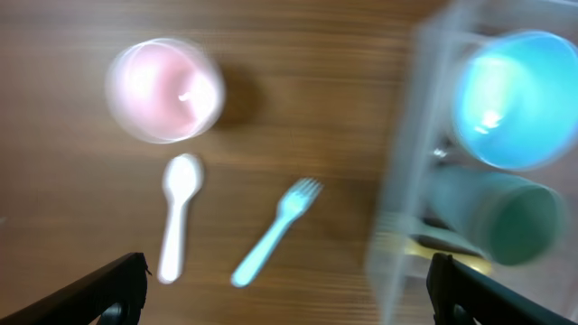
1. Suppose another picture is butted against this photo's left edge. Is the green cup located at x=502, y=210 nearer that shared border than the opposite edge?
no
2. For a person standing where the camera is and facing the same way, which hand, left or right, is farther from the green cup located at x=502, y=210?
left
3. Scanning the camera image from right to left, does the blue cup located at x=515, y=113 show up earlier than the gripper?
yes
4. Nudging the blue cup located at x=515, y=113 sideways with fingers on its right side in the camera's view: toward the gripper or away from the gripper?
toward the gripper
